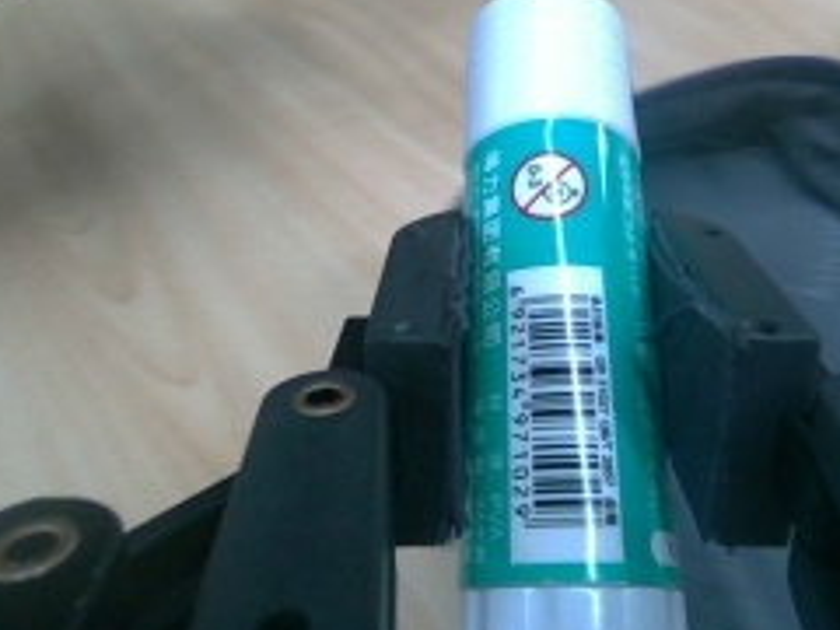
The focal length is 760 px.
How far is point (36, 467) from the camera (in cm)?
19.4
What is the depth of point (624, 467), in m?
0.08
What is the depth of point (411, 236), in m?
0.09
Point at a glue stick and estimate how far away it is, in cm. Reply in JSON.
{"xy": [568, 551], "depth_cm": 7.3}
